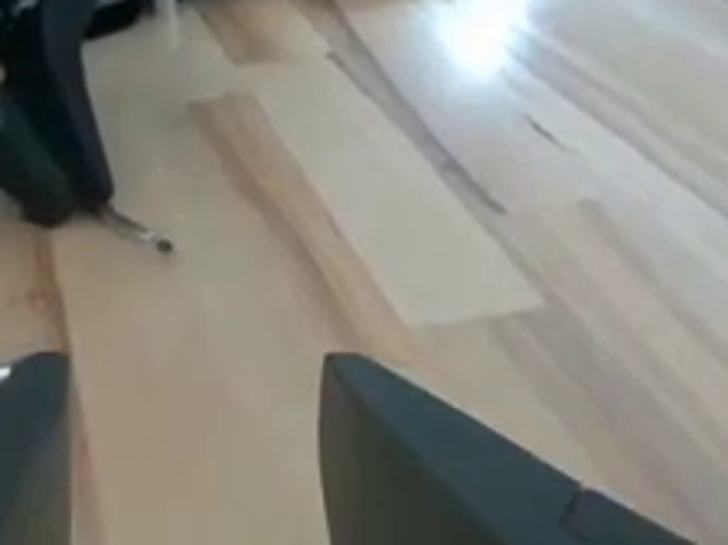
Verify: the surface at <308, 203> has smaller depth from the camera than the surface at <654, 432>.
no
How far away from the viewer does the surface at <468, 197> sit (centimeters)? Reply in plain English.
The distance between the lens and the surface at <468, 197> is 37.0 cm.
What's the camera's distance to the surface at <360, 24> (centimeters)? Reply in plain English.
The estimated depth of the surface at <360, 24> from the camera is 50.6 cm.
Where along the depth axis is the surface at <357, 194>, counting from the camera (centimeters)? Reply in plain English.
As far as I can tell, the surface at <357, 194> is 37.1 cm from the camera.
Judge whether the surface at <239, 203> lies more than 20 cm away from the camera.
yes
what depth is the surface at <683, 109> at
Answer in centimeters. Reply in plain English.
The surface at <683, 109> has a depth from the camera of 42.7 cm.
